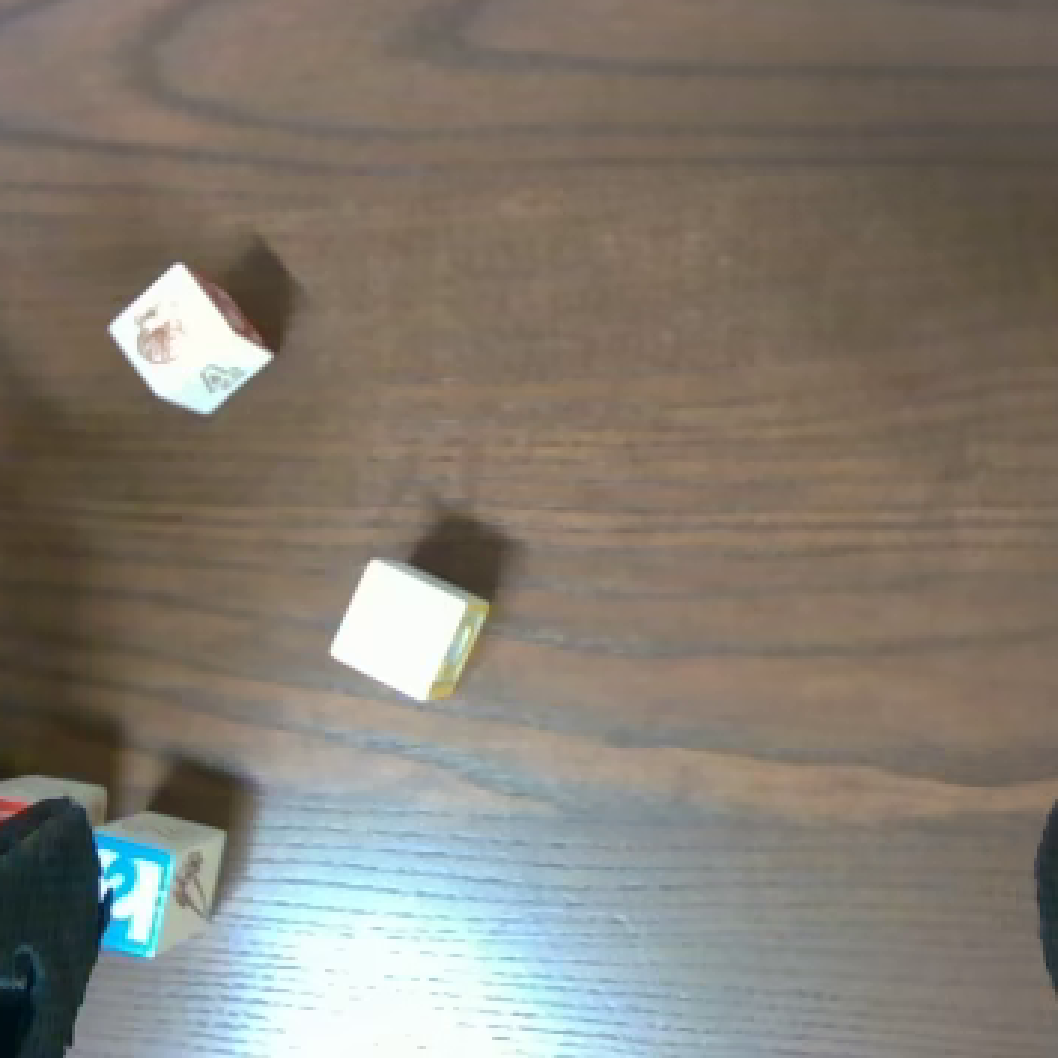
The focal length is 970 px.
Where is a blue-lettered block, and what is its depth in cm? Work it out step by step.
Pixel: (162, 850)
Endpoints: (160, 815), (160, 952)
Span in the image = 952 − 815 = 137 px
True span ≈ 3.8 cm
Depth = focal length × true span ÷ span in the image = 970 × 3.8 ÷ 137 = 26.9 cm
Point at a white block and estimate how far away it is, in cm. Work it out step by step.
Pixel: (189, 341)
Endpoints: (145, 294), (233, 391)
Span in the image = √((233 − 145)² + (391 − 294)²) = 131 px
True span ≈ 3.8 cm
Depth = focal length × true span ÷ span in the image = 970 × 3.8 ÷ 131 = 28.1 cm
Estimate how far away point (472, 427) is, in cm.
29.7
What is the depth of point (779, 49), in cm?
29.3
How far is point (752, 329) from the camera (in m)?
0.28
